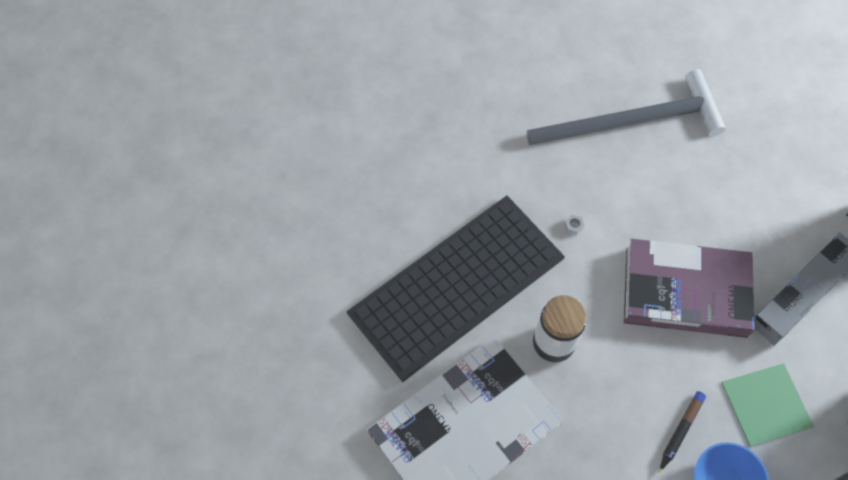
Query: Checking: how far is the hammer seen at (640, 115) from my camera right now?
Result: ~1.45m
Query: I want to know how far the box seen at (803, 291) is from the camera.
Result: ~1.31m
Query: Need depth of the jar seen at (559, 328) from the camera.
Result: ~1.20m
Query: What's the z-distance of the book seen at (689, 288) from the camera?
Result: ~1.31m
Query: Could you estimate how far pixel (629, 253) is from the camera?
Result: ~1.36m
Query: distance camera pixel (748, 305)
Result: ~1.30m
Query: What is the distance between the book seen at (689, 288) and the jar seen at (559, 328), measured point to point?
Result: ~0.23m
